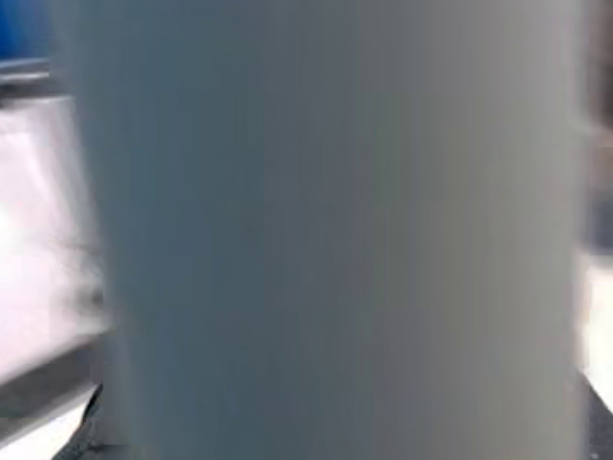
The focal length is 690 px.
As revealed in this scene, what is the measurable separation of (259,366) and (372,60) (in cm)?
2.5

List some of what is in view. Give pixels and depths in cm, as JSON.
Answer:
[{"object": "leg", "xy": [333, 268], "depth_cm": 5.1}]

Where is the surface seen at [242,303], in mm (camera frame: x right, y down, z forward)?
(-5, 6, 53)

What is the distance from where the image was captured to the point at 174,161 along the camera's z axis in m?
0.052

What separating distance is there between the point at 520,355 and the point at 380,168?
0.020 meters

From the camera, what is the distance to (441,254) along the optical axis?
2.03 inches

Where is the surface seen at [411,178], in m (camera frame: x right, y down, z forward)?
(0.007, -0.004, 0.050)

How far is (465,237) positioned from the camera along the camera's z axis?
5.2 cm

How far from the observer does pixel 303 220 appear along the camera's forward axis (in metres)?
0.051

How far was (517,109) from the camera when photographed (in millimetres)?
52

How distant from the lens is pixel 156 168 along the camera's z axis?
0.053 metres

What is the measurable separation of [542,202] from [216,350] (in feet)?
0.092

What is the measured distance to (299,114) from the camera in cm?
5.0

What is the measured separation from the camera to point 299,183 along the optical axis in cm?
5.1
